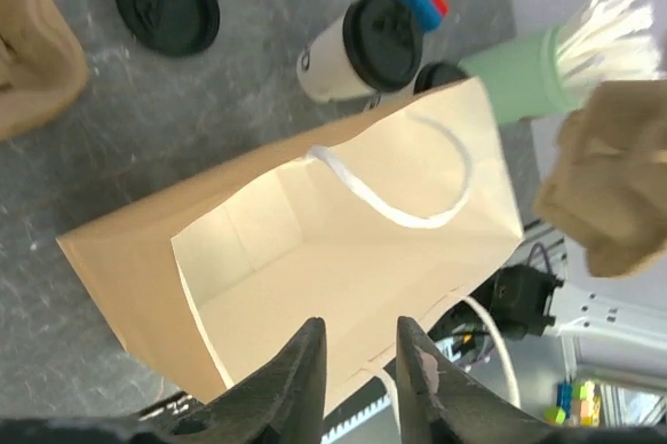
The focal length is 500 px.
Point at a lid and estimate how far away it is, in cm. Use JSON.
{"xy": [171, 14], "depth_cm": 43.5}
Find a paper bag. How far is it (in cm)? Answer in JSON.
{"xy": [268, 244], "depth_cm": 50.8}
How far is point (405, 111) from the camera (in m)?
0.267
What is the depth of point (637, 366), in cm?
86.3
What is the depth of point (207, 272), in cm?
46.9
